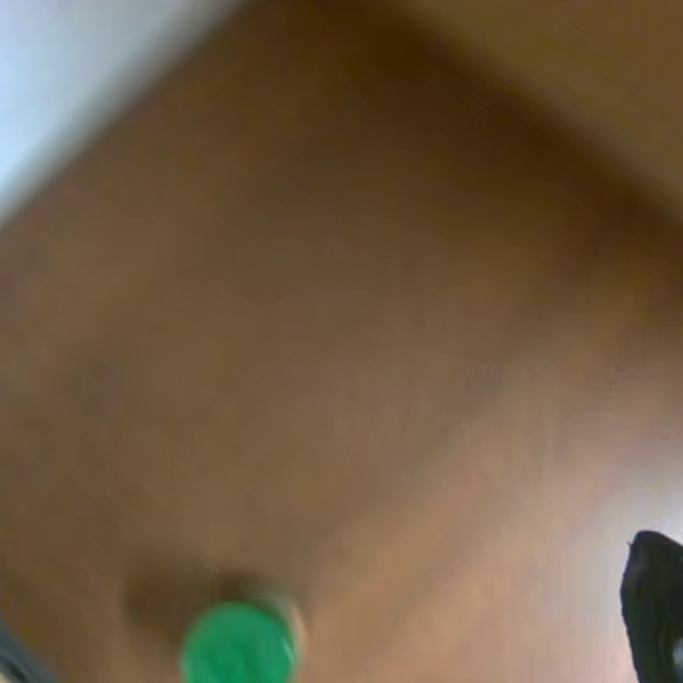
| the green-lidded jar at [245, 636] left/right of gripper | Left. |
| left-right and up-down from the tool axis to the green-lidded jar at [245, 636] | 4 cm left / 25 cm down. |
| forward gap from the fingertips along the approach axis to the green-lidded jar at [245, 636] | 19 cm. |
